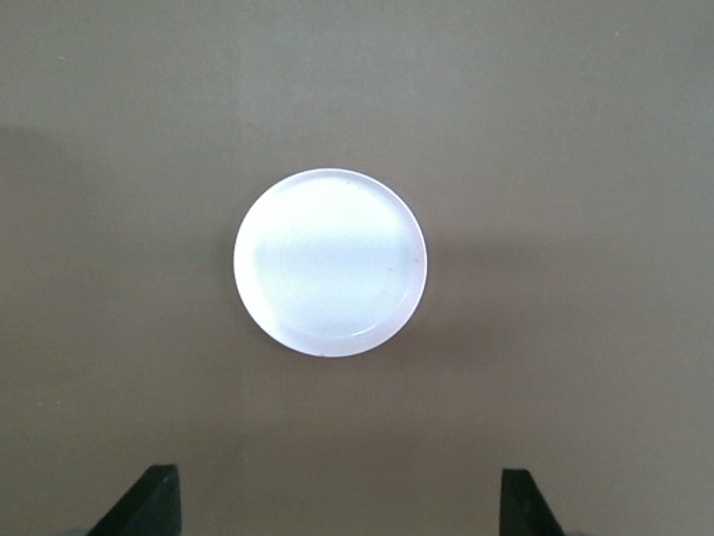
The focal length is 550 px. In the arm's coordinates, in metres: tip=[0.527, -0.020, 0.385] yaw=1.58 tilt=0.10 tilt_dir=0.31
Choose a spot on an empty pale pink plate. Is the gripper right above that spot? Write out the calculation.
Empty pale pink plate: pixel (330, 263)
Where the gripper would land: (354, 260)
Error right in the image ≈ -0.025 m
Error up in the image ≈ -0.003 m
Image right, in the arm's axes = (cos(yaw), sin(yaw)) = (cos(1.58), sin(1.58)) = (-0.009, 1.000)
Image up, in the arm's axes = (-sin(yaw), cos(yaw)) = (-1.000, -0.009)
Move = error right · image right + error up · image up = -0.025 · (-0.009, 1.000) + (-0.003) · (-1.000, -0.009) = (0.003, -0.025) m
New position = tip + move = (0.527, -0.020) + (0.003, -0.025) = (0.530, -0.045) m
Length of the move = √(0.003² + (-0.025)²) = 0.025 m
Lined up (within 0.02 m)? 0.025 ≥ 0.02, so no
